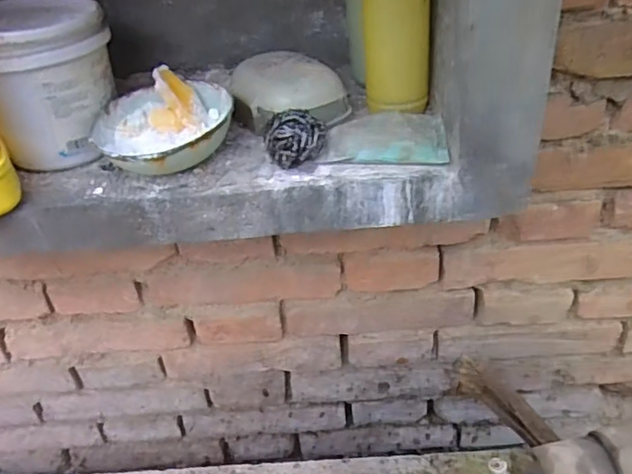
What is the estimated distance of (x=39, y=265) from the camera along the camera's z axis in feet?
2.142

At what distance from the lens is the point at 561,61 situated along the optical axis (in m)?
0.532

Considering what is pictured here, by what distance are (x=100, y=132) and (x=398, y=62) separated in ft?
0.900

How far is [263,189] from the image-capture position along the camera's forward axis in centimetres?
46.3

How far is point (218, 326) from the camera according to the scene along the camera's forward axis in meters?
0.722

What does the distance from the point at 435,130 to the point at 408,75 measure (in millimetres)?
61

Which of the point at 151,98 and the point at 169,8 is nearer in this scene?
the point at 151,98

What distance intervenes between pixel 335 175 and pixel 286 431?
0.511 m

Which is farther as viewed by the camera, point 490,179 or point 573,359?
point 573,359

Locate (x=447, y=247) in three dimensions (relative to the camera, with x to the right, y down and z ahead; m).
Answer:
(0.155, 0.012, 0.661)

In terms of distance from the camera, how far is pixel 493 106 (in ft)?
1.400

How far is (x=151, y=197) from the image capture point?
0.465 meters

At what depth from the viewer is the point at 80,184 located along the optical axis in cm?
48.8

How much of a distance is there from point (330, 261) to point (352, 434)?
329 millimetres

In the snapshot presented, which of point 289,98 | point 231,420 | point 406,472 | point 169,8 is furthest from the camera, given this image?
point 231,420

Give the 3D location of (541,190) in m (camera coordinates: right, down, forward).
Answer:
(0.247, -0.051, 0.616)

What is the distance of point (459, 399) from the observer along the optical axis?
32.06 inches

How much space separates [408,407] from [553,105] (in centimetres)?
47.3

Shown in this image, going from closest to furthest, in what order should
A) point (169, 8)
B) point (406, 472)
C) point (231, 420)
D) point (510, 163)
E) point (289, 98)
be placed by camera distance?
point (510, 163)
point (289, 98)
point (169, 8)
point (406, 472)
point (231, 420)

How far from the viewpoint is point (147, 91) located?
52.7 centimetres

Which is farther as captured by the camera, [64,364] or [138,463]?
[138,463]

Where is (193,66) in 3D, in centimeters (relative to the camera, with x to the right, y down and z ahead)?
(-14.0, -19.5, 64.0)

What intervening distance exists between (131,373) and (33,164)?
367 millimetres
